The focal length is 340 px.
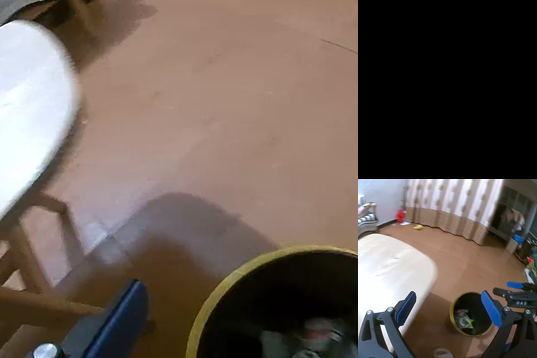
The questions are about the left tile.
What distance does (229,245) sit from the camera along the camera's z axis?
2.130 ft

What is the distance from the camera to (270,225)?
2.105 ft

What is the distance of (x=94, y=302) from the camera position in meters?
0.682

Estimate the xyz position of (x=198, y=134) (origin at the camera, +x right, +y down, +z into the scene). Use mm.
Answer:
(46, -110, 841)

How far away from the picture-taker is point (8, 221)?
244 millimetres

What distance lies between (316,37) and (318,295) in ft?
2.682

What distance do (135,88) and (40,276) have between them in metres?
0.696

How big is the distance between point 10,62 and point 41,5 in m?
0.899

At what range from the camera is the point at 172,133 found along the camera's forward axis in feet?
2.866

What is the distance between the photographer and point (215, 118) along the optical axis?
853mm

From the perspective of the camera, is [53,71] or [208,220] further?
[208,220]

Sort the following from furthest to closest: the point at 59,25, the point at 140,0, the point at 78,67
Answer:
the point at 59,25
the point at 140,0
the point at 78,67

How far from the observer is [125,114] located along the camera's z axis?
98.1 cm

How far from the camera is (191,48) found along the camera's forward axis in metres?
1.079

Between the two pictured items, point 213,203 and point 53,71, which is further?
point 213,203

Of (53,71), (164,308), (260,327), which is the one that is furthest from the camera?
(164,308)

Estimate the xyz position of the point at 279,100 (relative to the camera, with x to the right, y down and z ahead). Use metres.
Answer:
(0.247, -0.199, 0.819)

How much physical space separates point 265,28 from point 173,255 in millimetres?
788

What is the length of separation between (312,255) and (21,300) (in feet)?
1.211

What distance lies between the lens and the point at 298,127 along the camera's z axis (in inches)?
29.62

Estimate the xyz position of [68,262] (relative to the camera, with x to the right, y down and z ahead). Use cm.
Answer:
(-26.9, 18.9, 76.2)

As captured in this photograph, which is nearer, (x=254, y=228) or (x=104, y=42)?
(x=254, y=228)

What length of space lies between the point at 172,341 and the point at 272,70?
0.730 meters
